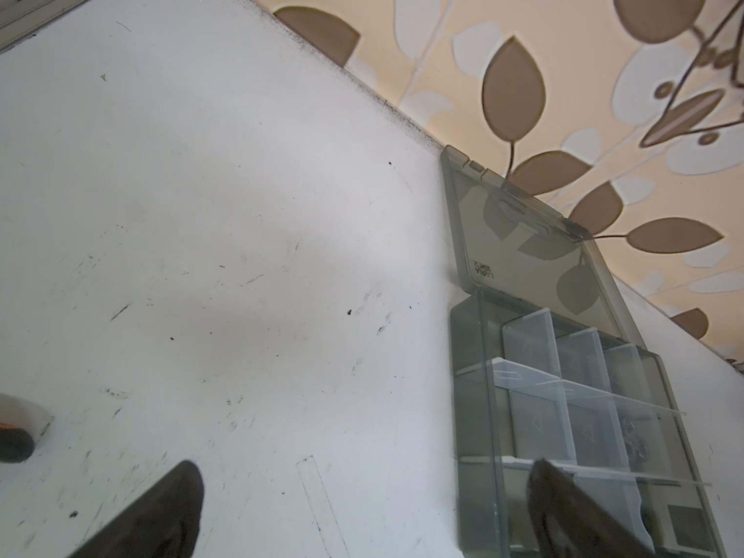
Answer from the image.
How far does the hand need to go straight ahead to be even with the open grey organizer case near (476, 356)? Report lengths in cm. 16 cm from the fingertips.
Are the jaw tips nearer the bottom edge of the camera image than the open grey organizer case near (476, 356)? Yes.
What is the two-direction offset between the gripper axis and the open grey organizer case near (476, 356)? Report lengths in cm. Shift 9 cm to the right and 8 cm down.
